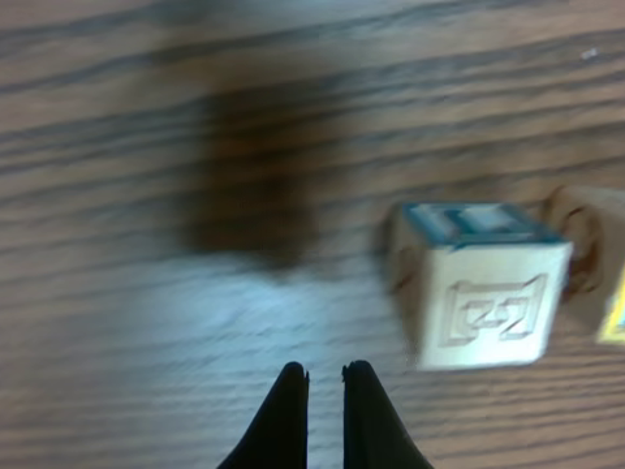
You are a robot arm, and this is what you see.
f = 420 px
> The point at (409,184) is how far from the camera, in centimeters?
10.9 centimeters
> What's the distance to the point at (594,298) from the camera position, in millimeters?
96 millimeters
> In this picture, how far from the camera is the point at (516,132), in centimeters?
10.7 centimeters
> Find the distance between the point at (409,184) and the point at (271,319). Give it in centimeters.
5.3 centimeters
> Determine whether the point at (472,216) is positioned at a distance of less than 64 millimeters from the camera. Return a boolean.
false
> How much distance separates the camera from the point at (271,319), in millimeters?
121 millimeters
